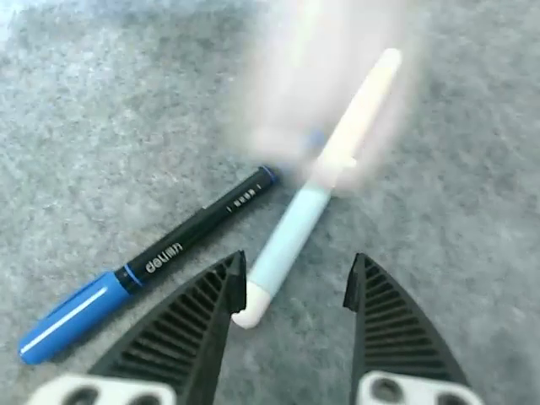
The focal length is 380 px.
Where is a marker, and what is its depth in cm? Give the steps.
Pixel: (181, 240)
Edges: (21, 358), (272, 169)
Apparent size = √((272 − 21)² + (358 − 169)²) = 314 px
Real size ≈ 11.4 cm
Distance = focal length × real size ÷ apparent size = 380 × 11.4 ÷ 314 = 13.8 cm
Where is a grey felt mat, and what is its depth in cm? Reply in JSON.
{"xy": [101, 101], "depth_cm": 17.5}
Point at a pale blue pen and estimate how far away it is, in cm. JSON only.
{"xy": [283, 236], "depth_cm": 15.1}
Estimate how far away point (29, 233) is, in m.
0.153
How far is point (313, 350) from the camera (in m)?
0.141
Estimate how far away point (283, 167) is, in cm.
16.7
